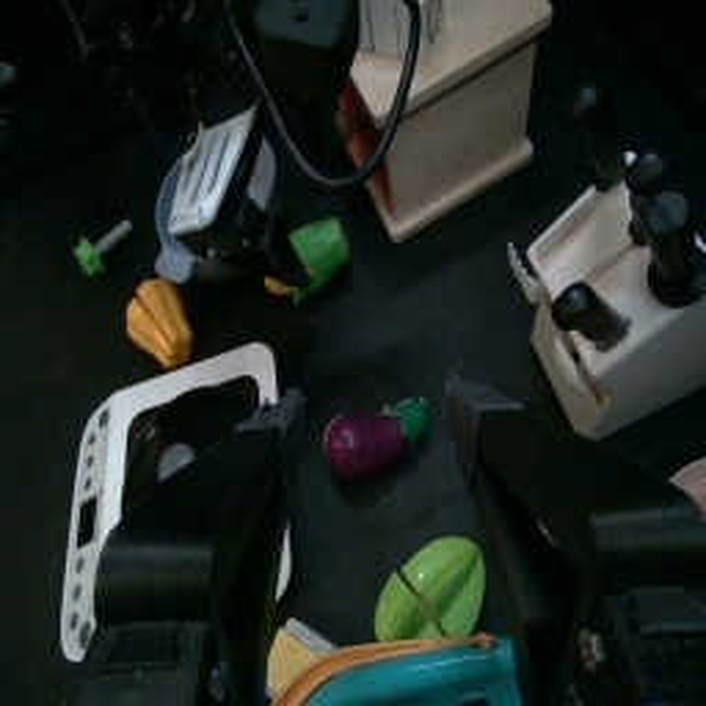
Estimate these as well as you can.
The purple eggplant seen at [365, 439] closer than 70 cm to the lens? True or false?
true
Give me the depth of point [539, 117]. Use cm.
43.7 cm
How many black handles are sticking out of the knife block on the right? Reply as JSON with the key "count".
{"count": 4}
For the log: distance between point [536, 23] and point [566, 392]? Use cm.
20.9 cm
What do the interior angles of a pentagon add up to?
The interior angles of a pentagon add up to 540 degrees.
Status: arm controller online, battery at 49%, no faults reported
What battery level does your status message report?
49%
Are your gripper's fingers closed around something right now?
No, they're open and empty.
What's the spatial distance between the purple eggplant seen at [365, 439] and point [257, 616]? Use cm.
20.5 cm
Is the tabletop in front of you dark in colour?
Yes, it's dark.
